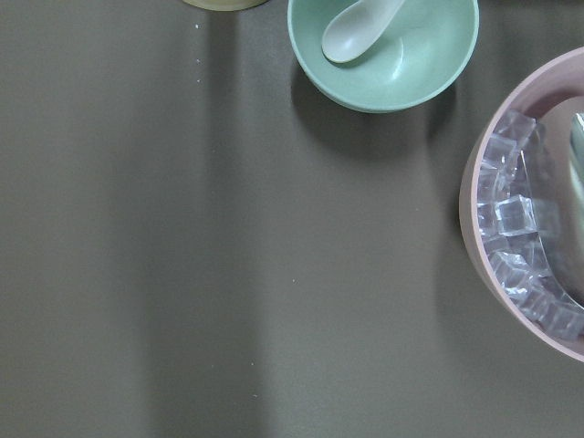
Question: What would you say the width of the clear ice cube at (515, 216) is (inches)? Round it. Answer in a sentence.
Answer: From the image, the width of the clear ice cube at (515, 216) is estimated at 1 inch.

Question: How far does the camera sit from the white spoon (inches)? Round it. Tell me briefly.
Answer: The depth of the white spoon is 14 inches.

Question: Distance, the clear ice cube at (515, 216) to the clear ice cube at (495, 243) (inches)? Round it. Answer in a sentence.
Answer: The direct distance between the clear ice cube at (515, 216) and the clear ice cube at (495, 243) works out to 1 inch.

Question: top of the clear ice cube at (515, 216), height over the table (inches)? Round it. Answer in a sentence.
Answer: Measured up from the table, the highest point of the clear ice cube at (515, 216) is at 2 inches.

